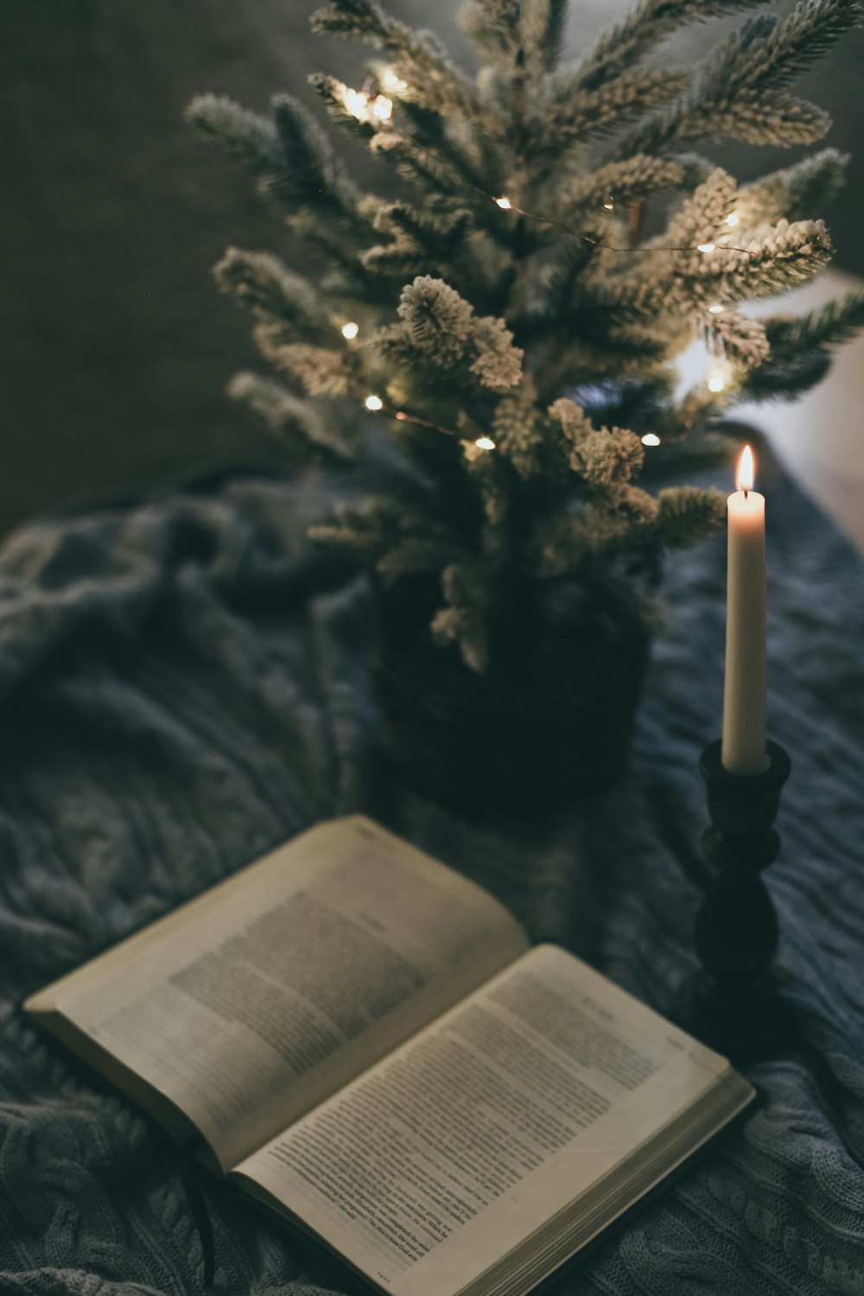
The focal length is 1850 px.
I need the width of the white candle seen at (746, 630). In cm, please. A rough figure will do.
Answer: Close to 2 cm.
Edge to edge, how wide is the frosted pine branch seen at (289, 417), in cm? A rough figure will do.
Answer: About 3 cm.
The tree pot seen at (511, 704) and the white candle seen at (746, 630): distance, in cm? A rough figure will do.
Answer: roughly 22 cm
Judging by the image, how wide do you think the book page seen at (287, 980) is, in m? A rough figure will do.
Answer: The book page seen at (287, 980): about 0.13 m.
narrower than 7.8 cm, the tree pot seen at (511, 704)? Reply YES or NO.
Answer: NO
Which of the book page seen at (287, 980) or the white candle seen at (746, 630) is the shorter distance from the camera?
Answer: The white candle.
